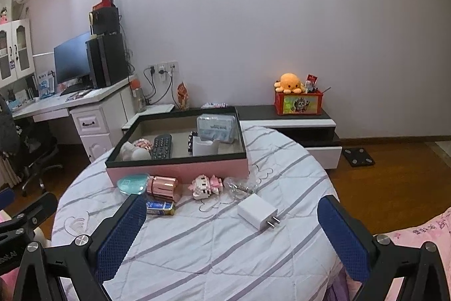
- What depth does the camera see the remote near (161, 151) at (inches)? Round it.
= 18
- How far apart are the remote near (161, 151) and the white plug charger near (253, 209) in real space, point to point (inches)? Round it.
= 10
